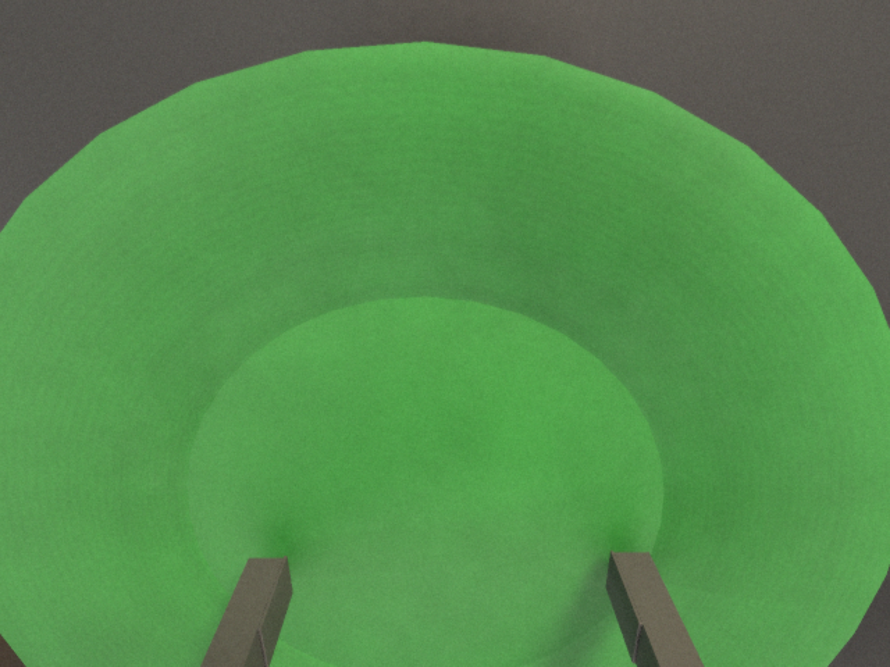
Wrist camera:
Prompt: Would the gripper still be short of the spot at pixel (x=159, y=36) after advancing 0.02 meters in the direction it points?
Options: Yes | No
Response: No

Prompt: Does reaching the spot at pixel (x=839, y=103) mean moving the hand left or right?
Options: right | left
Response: right

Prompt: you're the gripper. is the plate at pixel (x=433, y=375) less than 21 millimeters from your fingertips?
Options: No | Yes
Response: No

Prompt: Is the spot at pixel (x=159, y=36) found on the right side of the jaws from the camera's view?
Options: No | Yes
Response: No

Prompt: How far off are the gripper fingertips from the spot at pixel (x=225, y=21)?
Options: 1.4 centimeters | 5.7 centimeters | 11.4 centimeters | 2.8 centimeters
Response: 11.4 centimeters

